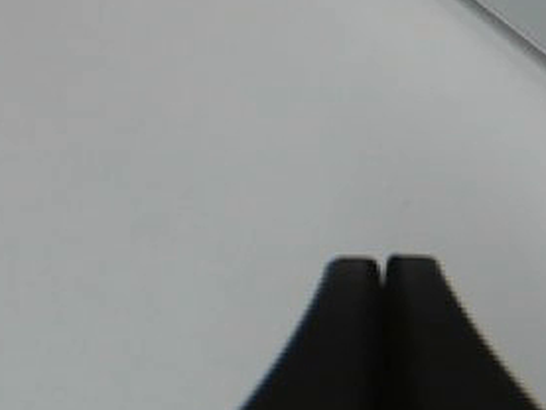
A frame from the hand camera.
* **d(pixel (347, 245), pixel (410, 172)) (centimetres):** 4.8
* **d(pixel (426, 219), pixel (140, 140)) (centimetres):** 14.7
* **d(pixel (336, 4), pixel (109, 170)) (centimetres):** 15.0
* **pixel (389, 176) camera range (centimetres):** 45.0
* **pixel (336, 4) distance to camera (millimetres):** 521
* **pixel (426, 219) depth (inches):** 17.1
